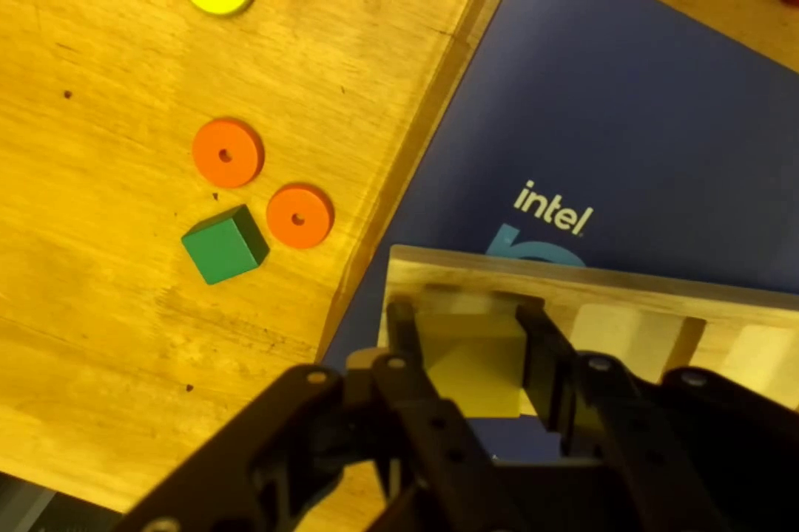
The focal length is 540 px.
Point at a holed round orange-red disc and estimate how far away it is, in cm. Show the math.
Location: (227, 142)
Edge pixels: (219, 119), (236, 186)
Apparent size = √((236 − 219)² + (186 − 119)²) = 69 px
True size ≈ 3.6 cm
Distance = focal length × true size / apparent size = 540 × 3.6 / 69 = 28.2 cm
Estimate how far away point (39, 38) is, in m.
0.28
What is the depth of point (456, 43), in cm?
25.9
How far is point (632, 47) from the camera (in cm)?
14.9
